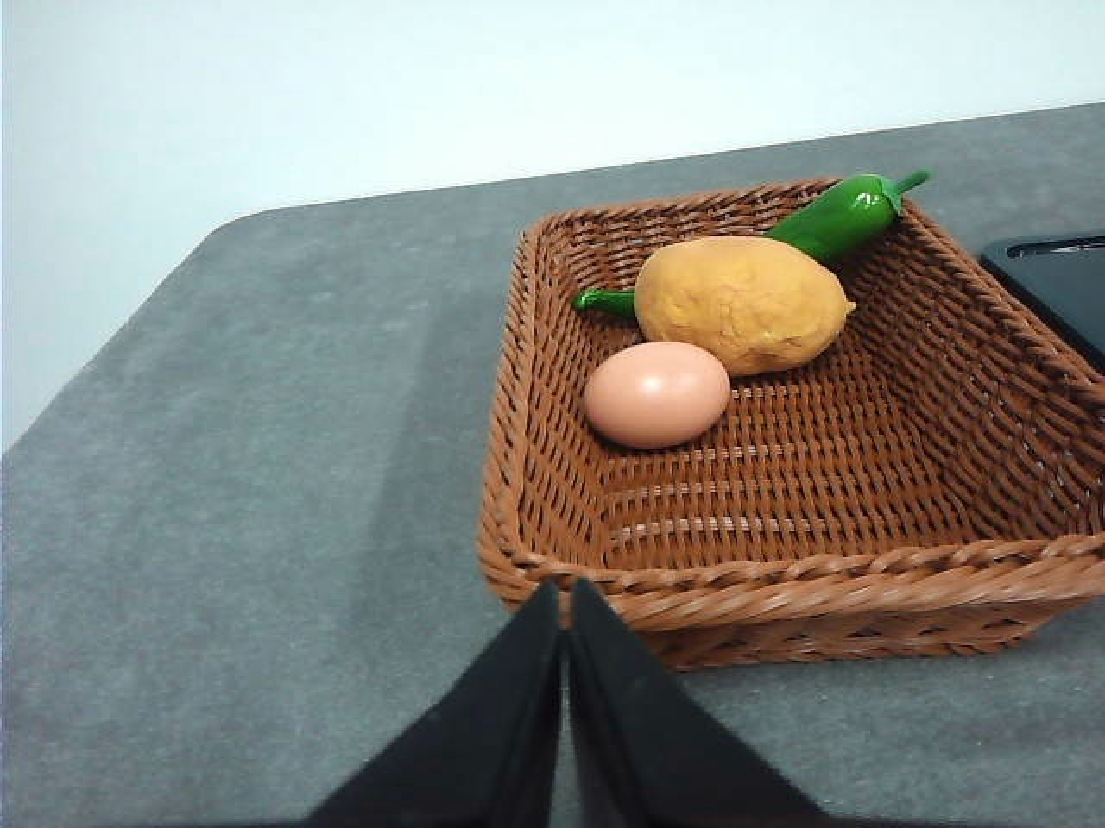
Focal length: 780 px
Is the pixel column number of the wicker basket seen at x=895, y=495 higher than that of the image's centre column?
(A) yes
(B) no
A
To keep the green pepper seen at x=857, y=207 in the shot while discarding one half, left or right, which half goes?
(A) right
(B) left
B
Explaining to a person looking back at the camera: is the pink egg seen at x=653, y=395 on their left or right relative to the green pepper seen at x=857, y=207?
(A) right
(B) left
A
